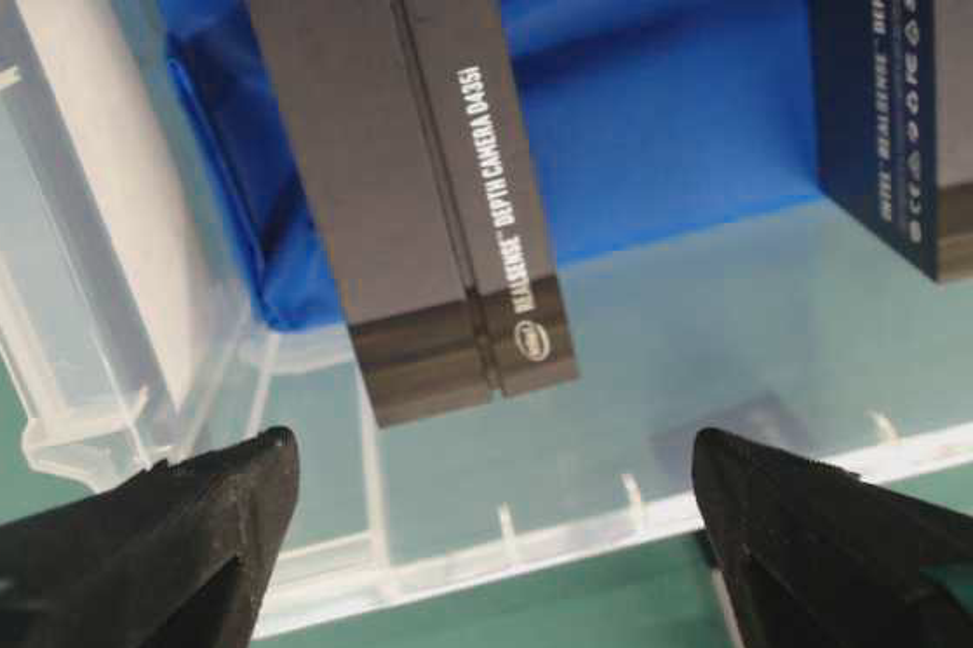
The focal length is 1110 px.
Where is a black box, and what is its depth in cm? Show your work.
Position in the image: (394, 87)
Edges: (316, 215), (529, 157)
Apparent span = √((529 − 316)² + (215 − 157)²) = 221 px
True span ≈ 5.2 cm
Distance from the camera = focal length × true span / apparent span = 1110 × 5.2 / 221 = 26.1 cm
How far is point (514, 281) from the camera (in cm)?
27.5
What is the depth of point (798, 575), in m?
0.121
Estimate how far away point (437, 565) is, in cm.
25.6
